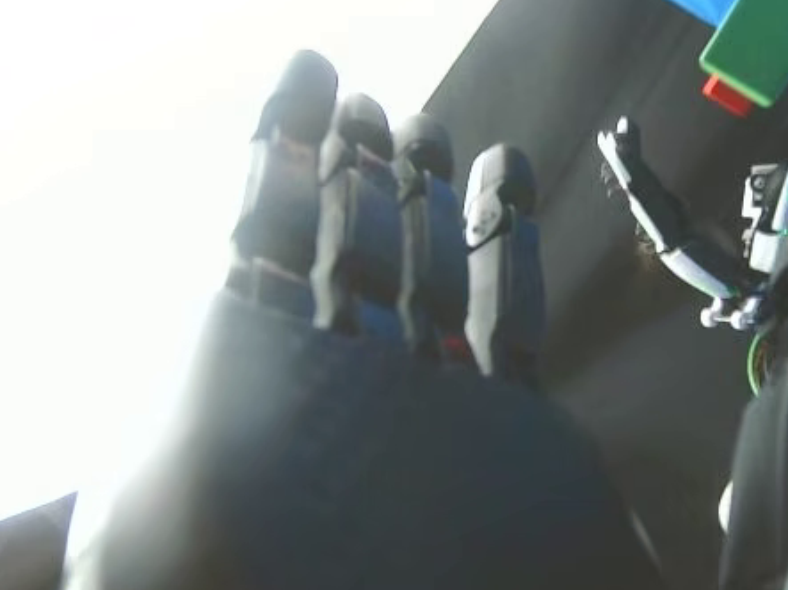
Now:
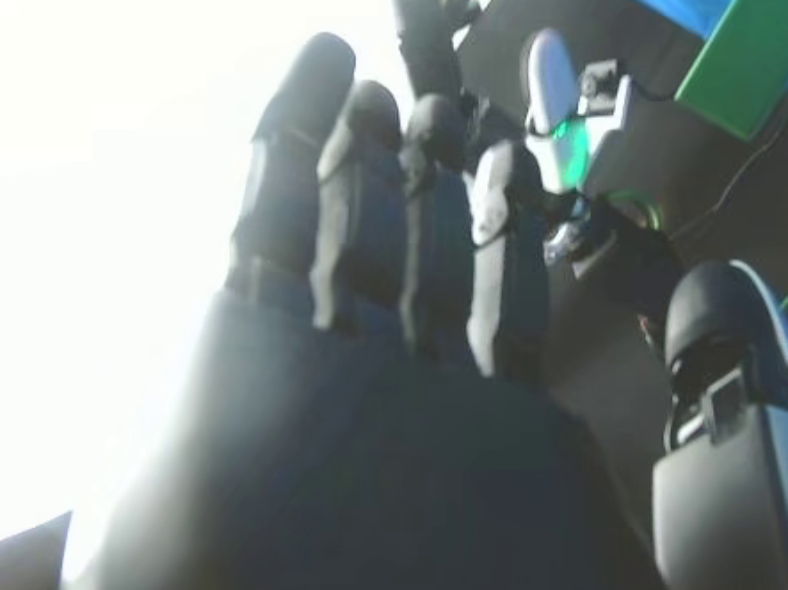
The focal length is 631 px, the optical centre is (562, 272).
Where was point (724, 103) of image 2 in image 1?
[747, 66]
